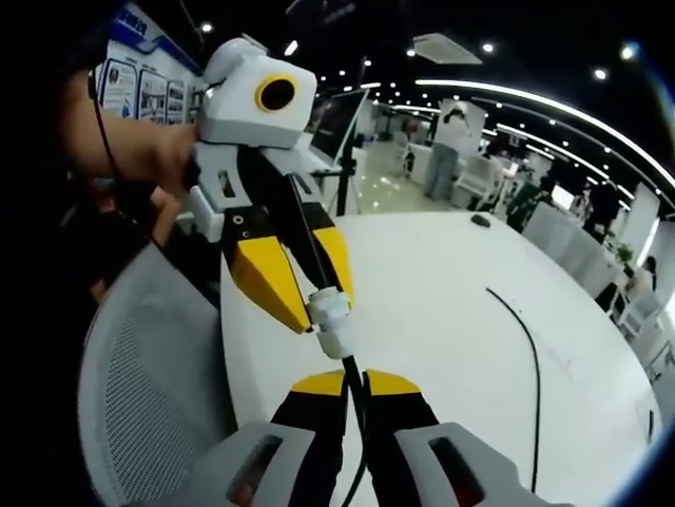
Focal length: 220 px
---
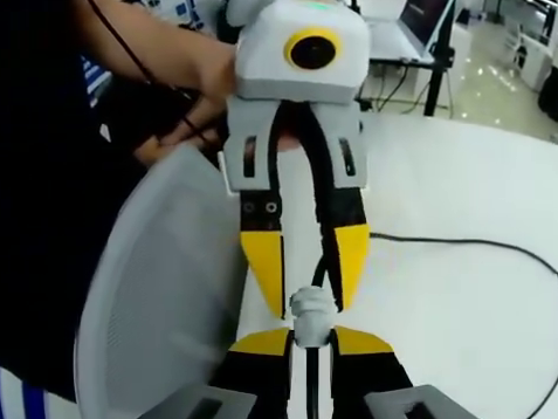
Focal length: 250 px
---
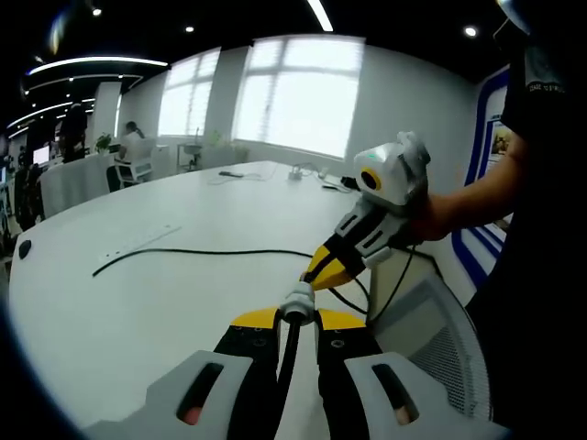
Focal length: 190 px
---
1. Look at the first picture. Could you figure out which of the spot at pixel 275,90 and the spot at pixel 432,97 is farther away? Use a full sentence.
Of the spot at pixel 275,90 and the spot at pixel 432,97, the more remote from the camera is the spot at pixel 432,97.
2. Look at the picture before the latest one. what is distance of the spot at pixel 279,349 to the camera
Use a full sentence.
The spot at pixel 279,349 sits 3.3 inches from the camera.
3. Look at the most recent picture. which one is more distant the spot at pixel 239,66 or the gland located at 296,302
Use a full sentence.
Comparing how far the spot at pixel 239,66 and the gland located at 296,302 are from the camera, the farther is the spot at pixel 239,66.
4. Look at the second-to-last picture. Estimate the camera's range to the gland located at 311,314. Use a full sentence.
The gland located at 311,314 lies at roughly 4.5 inches from the camera.
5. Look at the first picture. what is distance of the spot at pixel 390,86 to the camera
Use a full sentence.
By my estimate, the spot at pixel 390,86 is 171.5 inches from the camera.
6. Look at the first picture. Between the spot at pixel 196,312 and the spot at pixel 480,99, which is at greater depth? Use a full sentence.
Of the spot at pixel 196,312 and the spot at pixel 480,99, the one farther from the camera is the spot at pixel 480,99.
